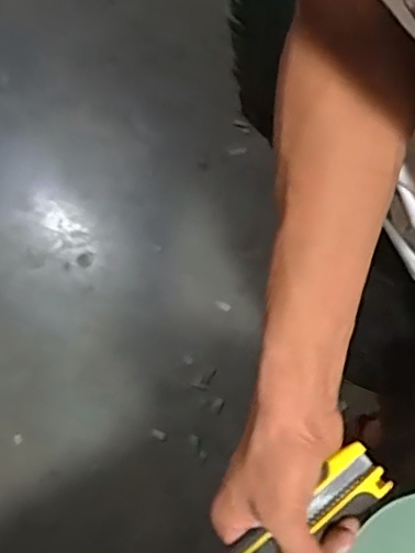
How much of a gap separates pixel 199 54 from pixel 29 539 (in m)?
1.508

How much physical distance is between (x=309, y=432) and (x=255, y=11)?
4.097 ft

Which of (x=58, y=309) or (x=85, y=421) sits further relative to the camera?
(x=58, y=309)

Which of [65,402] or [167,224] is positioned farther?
[167,224]

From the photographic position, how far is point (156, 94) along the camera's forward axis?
7.197ft

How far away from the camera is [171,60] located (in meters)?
2.162

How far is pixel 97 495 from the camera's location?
139.3 cm

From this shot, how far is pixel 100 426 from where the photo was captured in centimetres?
145.2

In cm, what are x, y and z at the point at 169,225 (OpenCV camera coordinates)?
(-9.2, -12.5, 176.2)

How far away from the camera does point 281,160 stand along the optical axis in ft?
1.429

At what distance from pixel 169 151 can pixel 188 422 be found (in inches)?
35.36

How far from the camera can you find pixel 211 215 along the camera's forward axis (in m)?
1.673

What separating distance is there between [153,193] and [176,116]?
1.129ft

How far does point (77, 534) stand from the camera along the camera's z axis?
136.0 centimetres

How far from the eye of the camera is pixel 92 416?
1.463 meters

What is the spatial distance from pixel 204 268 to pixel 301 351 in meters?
1.198

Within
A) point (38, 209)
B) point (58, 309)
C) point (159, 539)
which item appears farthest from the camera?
point (38, 209)

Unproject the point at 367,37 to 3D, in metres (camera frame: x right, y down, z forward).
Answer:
(0.095, -0.140, 0.420)

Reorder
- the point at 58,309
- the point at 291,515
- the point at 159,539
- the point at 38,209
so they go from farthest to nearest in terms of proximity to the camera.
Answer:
the point at 38,209
the point at 58,309
the point at 159,539
the point at 291,515

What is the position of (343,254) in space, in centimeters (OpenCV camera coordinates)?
(8.3, -1.4, 42.5)

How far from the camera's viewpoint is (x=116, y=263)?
1726mm

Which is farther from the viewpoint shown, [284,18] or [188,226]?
[188,226]

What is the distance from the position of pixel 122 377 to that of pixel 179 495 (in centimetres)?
27.4
